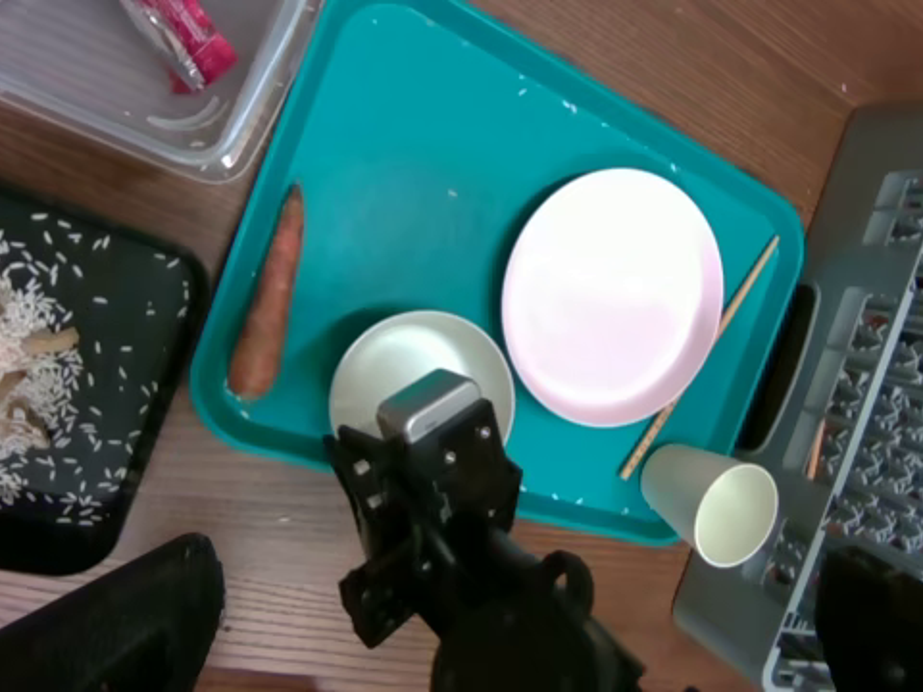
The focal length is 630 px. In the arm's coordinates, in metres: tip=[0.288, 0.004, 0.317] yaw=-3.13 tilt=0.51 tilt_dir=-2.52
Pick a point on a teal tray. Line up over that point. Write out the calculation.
Teal tray: pixel (445, 122)
Where the gripper would land: (302, 318)
Gap right in the picture: about 0.092 m
Gap up in the picture: about 0.123 m
Picture right, in the arm's axes = (cos(yaw), sin(yaw)) = (cos(-3.13), sin(-3.13)) = (-1.000, -0.012)
Picture up, in the arm's axes = (-sin(yaw), cos(yaw)) = (0.012, -1.000)
Move = gap right * picture right + gap up * picture up = 0.092 * (-1.000, -0.012) + 0.123 * (0.012, -1.000) = (-0.091, -0.124) m
New position = tip + move = (0.288, 0.004) + (-0.091, -0.124) = (0.197, -0.120) m
Length of the move = sqrt((-0.091)^2 + (-0.124)^2) = 0.154 m
Lined up before moving (within 0.02 m)? 0.154 >= 0.02, so no
